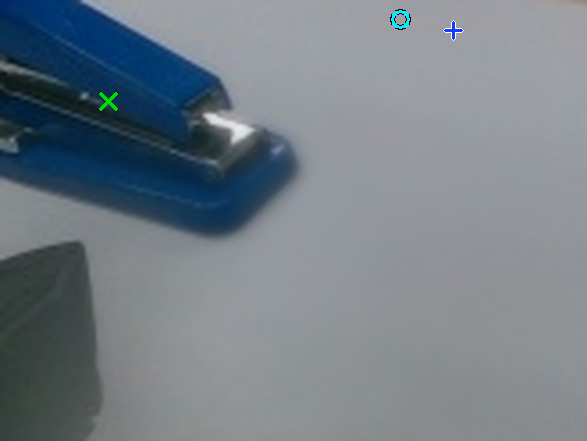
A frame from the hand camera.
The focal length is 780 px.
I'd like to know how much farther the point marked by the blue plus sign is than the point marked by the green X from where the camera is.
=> approximately 9.5 centimetres
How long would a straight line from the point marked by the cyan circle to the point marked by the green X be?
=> approximately 16.5 centimetres
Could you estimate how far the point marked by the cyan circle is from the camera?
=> approximately 36.7 centimetres
